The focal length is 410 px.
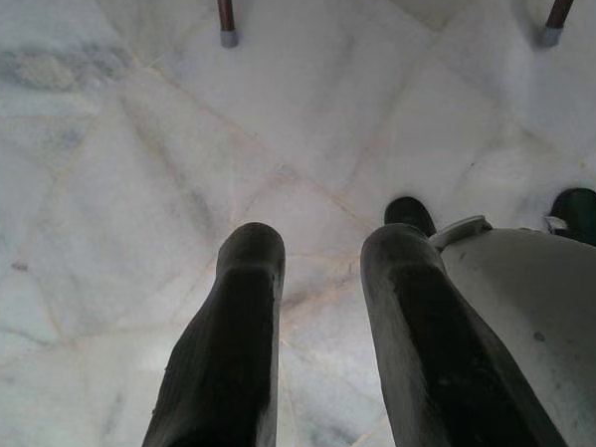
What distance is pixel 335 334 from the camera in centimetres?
63.2

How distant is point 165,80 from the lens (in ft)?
2.050

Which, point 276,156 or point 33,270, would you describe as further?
point 33,270

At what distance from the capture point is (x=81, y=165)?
0.657 meters

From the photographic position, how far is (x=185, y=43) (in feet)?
2.020

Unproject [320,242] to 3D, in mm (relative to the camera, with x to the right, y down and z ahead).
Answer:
(35, 29, 620)

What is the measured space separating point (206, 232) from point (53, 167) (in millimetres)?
282

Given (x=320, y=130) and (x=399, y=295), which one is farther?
(x=320, y=130)

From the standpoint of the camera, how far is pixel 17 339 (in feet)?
2.305

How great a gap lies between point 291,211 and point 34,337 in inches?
19.89

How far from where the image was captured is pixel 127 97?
0.635 metres

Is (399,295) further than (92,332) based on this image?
No

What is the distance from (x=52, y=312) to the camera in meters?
0.688

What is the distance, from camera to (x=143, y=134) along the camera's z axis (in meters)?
0.638

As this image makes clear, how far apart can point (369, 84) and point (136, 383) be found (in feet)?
2.007

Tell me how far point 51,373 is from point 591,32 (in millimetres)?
992

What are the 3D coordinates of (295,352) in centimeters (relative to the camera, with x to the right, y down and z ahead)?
(-0.5, 20.6, 64.3)

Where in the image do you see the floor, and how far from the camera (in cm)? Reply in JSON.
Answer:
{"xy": [103, 157], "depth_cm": 65.0}
